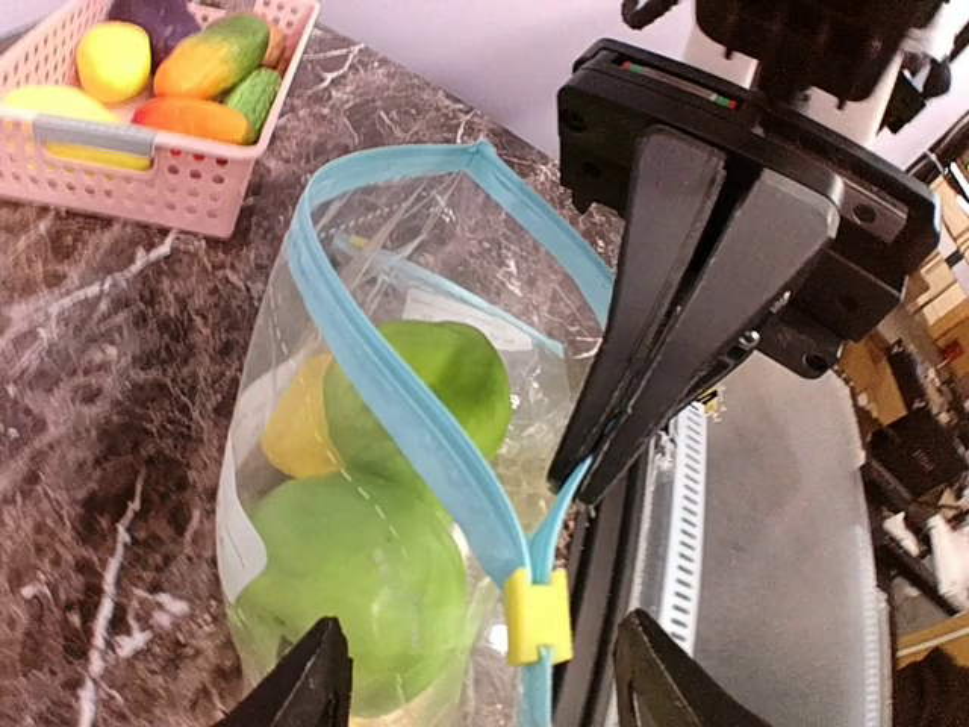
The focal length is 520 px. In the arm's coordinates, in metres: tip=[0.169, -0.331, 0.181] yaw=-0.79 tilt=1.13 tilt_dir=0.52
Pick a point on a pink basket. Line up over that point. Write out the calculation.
Pink basket: at (193, 185)
Where the gripper would land: (484, 641)
Error right in the picture ≈ -0.129 m
Error up in the picture ≈ 0.238 m
Picture right, in the arm's axes = (cos(yaw), sin(yaw)) = (cos(-0.79), sin(-0.79)) = (0.704, -0.710)
Picture up, in the arm's axes = (-sin(yaw), cos(yaw)) = (0.710, 0.704)
Move = error right · picture right + error up · picture up = -0.129 · (0.704, -0.710) + 0.238 · (0.710, 0.704) = (0.078, 0.259) m
Goal = tip + move = (0.169, -0.331) + (0.078, 0.259) = (0.247, -0.072) m
Length of the move = √(0.078² + 0.259²) = 0.270 m
Lined up to begin with (within 0.02 m)? 0.270 ≥ 0.02, so no
